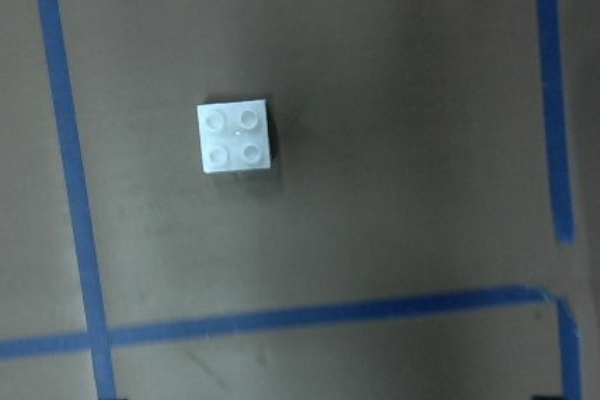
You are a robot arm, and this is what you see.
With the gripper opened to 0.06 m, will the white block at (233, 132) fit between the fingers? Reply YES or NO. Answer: YES.
